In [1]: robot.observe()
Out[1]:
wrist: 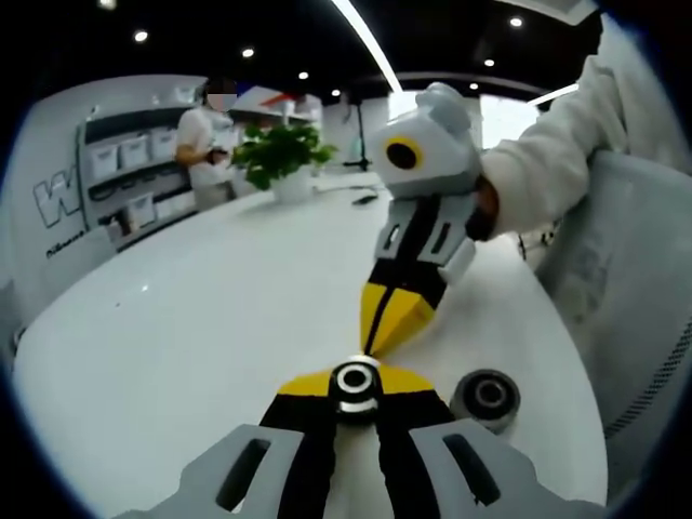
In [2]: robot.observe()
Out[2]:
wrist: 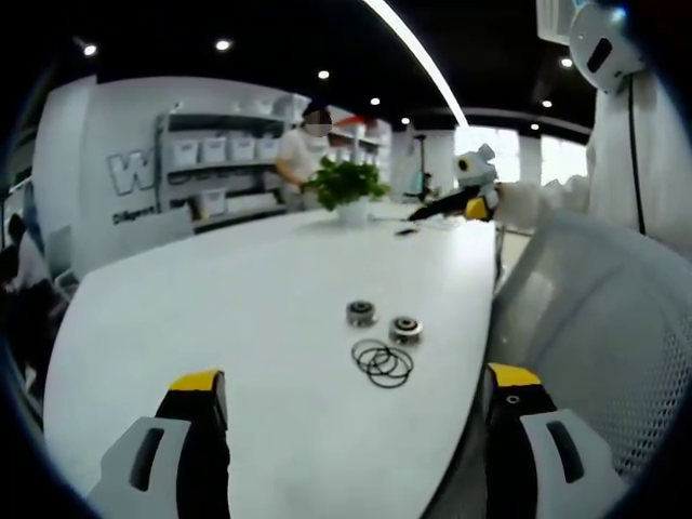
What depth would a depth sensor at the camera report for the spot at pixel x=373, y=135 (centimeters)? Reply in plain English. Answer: The camera is separated from the spot at pixel x=373, y=135 by 411.4cm.
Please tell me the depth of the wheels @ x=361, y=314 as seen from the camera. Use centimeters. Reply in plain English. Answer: The wheels @ x=361, y=314 appear at a camera distance of 29.8cm.
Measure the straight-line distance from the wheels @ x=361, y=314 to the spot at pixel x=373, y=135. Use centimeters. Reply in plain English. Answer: The straight-line distance between the wheels @ x=361, y=314 and the spot at pixel x=373, y=135 is 467.8cm.
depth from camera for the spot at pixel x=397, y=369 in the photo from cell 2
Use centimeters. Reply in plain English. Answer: From the lens, the spot at pixel x=397, y=369 in the photo from cell 2 is about 22.3cm away.
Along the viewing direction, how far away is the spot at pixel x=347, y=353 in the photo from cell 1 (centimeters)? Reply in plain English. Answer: Looking through the camera, the spot at pixel x=347, y=353 in the photo from cell 1 is about 16.1cm away.
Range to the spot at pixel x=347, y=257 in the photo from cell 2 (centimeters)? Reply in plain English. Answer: The spot at pixel x=347, y=257 in the photo from cell 2 has a depth from the camera of 56.9cm.
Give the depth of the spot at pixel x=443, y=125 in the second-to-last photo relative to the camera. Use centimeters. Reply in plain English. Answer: The scene depth at the spot at pixel x=443, y=125 in the second-to-last photo is 12.3cm.
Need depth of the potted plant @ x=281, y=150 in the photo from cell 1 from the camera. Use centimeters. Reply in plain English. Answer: The potted plant @ x=281, y=150 in the photo from cell 1 appears at a camera distance of 63.2cm.
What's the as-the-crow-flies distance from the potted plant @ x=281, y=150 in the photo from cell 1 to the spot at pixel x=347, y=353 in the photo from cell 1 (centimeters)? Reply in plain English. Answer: The 3D distance between the potted plant @ x=281, y=150 in the photo from cell 1 and the spot at pixel x=347, y=353 in the photo from cell 1 comes to 66.6cm.
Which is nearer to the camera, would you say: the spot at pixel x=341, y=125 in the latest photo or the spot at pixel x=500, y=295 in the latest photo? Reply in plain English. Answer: Comparing the spot at pixel x=341, y=125 in the latest photo and the spot at pixel x=500, y=295 in the latest photo, the smaller distance from the camera belongs to the spot at pixel x=500, y=295 in the latest photo.
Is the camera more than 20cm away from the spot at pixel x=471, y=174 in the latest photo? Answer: Yes.
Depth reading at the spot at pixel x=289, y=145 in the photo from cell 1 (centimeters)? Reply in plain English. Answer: The spot at pixel x=289, y=145 in the photo from cell 1 has a depth from the camera of 62.9cm.
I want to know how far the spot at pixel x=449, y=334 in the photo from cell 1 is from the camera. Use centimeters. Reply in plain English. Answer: The camera sees the spot at pixel x=449, y=334 in the photo from cell 1 at a depth of 16.5cm.
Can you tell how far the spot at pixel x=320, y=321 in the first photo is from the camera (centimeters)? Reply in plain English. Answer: The spot at pixel x=320, y=321 in the first photo is at a depth of 19.6cm.
